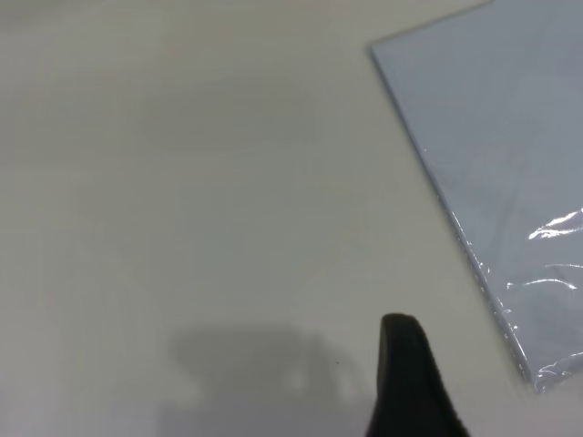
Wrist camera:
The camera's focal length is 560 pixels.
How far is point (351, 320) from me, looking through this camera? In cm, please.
approx. 43.9 cm
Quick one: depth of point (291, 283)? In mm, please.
approx. 444 mm
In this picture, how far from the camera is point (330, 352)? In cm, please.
approx. 43.4 cm
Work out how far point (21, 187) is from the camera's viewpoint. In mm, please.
approx. 455 mm
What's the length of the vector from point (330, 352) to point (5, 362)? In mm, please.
approx. 245 mm
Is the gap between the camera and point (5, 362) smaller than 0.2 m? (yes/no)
no
